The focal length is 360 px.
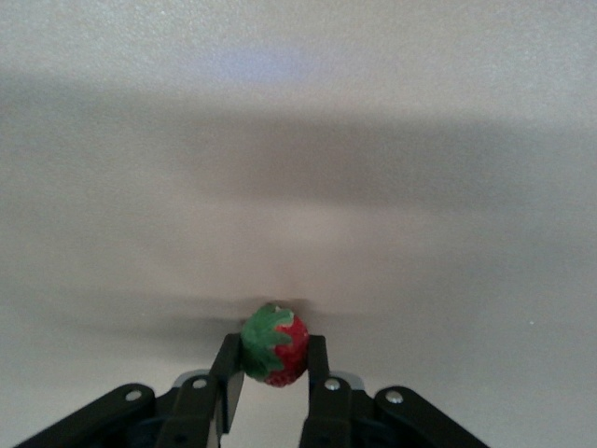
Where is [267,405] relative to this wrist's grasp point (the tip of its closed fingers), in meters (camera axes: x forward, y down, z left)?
(0.019, 0.032, 0.006)

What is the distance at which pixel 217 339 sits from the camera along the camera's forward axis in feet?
0.55

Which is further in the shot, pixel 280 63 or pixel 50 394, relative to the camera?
pixel 50 394

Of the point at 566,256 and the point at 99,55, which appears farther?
the point at 566,256

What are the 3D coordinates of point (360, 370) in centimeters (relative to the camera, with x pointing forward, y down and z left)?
(17.5, 7.0, -2.9)

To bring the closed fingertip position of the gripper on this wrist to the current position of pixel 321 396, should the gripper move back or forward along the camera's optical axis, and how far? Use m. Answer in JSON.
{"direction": "back", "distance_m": 0.053}

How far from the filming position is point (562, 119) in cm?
13.4

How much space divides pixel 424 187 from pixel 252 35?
0.278 feet

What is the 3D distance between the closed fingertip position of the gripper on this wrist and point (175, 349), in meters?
0.05

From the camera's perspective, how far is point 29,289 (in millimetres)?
156

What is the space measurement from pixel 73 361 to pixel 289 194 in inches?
5.21

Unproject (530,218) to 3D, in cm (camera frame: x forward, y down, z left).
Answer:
(14.8, -0.3, -9.5)

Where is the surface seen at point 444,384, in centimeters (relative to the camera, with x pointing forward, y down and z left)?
(18.0, 8.0, -7.2)

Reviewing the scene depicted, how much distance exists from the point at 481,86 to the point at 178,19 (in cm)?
10.8

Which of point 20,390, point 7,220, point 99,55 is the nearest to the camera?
point 99,55

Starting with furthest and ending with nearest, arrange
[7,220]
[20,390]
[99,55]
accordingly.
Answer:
[20,390], [7,220], [99,55]

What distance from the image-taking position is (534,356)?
6.88 inches

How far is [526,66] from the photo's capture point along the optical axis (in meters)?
0.13

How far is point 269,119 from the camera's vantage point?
132mm

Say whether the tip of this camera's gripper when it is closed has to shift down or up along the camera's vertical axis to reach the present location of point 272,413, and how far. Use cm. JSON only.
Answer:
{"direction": "down", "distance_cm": 3.7}

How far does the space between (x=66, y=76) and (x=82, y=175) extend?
0.04 meters

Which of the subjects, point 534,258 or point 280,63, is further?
point 534,258

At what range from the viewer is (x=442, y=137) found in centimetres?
13.6

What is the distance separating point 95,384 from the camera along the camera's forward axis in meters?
0.17

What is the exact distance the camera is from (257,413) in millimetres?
184

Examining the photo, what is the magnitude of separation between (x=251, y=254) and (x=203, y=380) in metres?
0.05

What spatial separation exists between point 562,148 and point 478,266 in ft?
0.18
